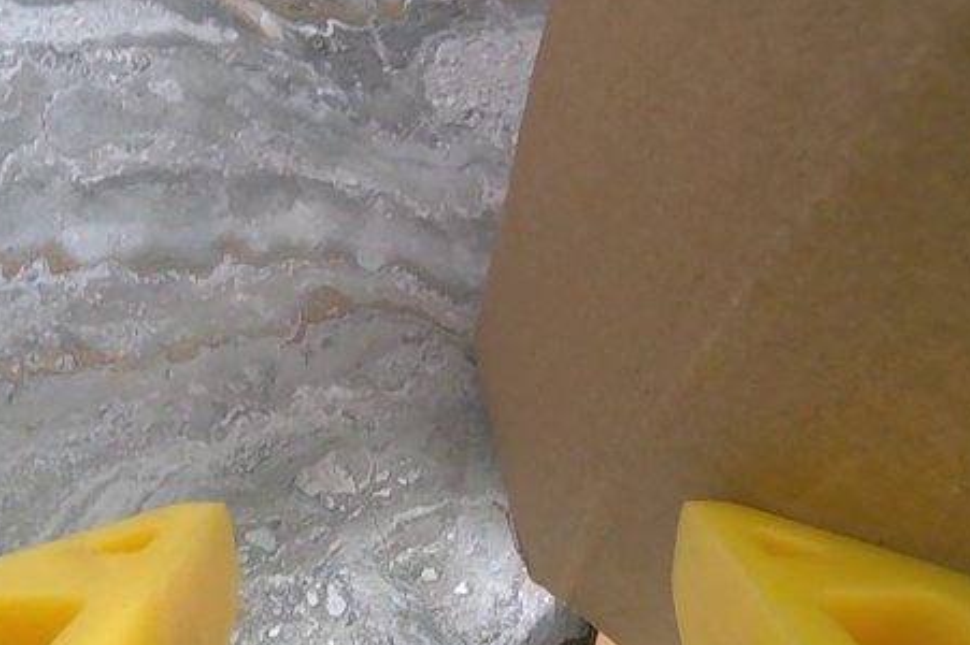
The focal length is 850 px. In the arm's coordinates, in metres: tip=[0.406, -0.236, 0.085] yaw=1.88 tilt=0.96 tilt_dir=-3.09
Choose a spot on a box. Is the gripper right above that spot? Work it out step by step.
Box: pixel (807, 265)
Going straight down, the gripper lands at: (328, 591)
Offset right in the picture ≈ 0.018 m
Offset up in the picture ≈ 0.020 m
Picture right, in the arm's axes = (cos(yaw), sin(yaw)) = (cos(1.88), sin(1.88)) = (-0.304, 0.953)
Picture up, in the arm's axes = (-sin(yaw), cos(yaw)) = (-0.953, -0.304)
Move = offset right * picture right + offset up * picture up = 0.018 * (-0.304, 0.953) + 0.020 * (-0.953, -0.304) = (-0.025, 0.011) m
New position = tip + move = (0.406, -0.236) + (-0.025, 0.011) = (0.381, -0.225) m
Distance to move = sqrt((-0.025)^2 + 0.011^2) = 0.027 m
Lined up (within 0.02 m)? 0.027 >= 0.02, so no
